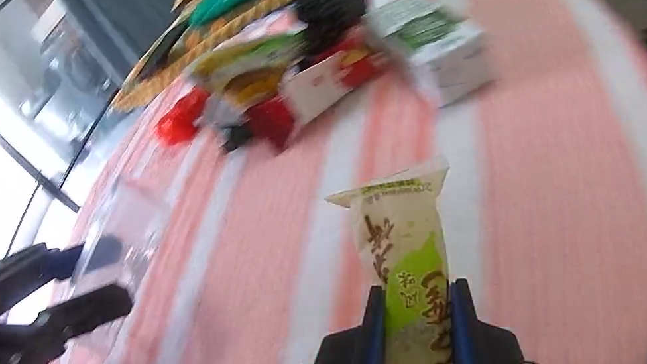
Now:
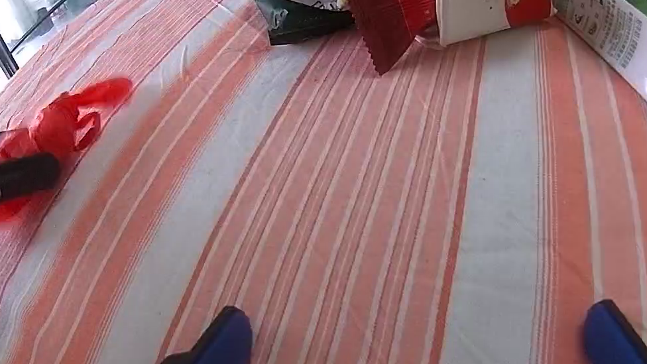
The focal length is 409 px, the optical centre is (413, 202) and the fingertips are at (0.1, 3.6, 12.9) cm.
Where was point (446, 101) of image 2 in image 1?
[309, 161]
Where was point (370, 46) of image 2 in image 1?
[267, 142]
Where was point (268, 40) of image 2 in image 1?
[225, 149]
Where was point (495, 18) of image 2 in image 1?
[334, 91]
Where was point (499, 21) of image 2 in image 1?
[339, 91]
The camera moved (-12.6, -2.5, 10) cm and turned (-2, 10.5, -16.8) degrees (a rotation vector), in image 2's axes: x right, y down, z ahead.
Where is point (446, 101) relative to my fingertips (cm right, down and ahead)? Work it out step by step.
In image 1: (309, 161)
Lens distortion: small
Without the rotation = (309, 161) rotated by (2, -10.5, 16.8) degrees = (245, 102)
Disparity in x = 245 − 446 = -201 px
Pixels from centre = 245 − 413 = -168 px
Depth = (focal length × move right − pixels from centre × move ahead) / disparity = (409 × (-12.6) − (-168) × 10) / (-201) = (-5153.4 − (-1680)) / (-201) = -3473.4 / (-201) = 17.3 cm
Right of the camera = (x − centre x) × depth / focal length = (446 − 413) × 17.3 / 409 = 1.4 cm
Down from the camera = (y − centre y) × depth / focal length = (101 − 202) × 17.3 / 409 = -4.3 cm
From the fingertips = (right, down, depth) − fingertips = (1.4, -4.3, 17.3) − (0.1, 3.6, 12.9) = (1.3, -7.9, 4.4) cm
Is that point where the fingertips would close? no
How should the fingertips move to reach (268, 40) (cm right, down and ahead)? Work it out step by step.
In image 1: (225, 149)
Lens distortion: too large to triangulate
Estimated depth ≈ 20.9 cm
Right of the camera ≈ -8.2 cm
Down from the camera ≈ -9.3 cm
From the fingertips = (right, down, depth) − fingertips = (-8.2, -9.3, 20.9) − (0.1, 3.6, 12.9) = (-8.3, -12.9, 8.0) cm
Is that point where the fingertips would close? no
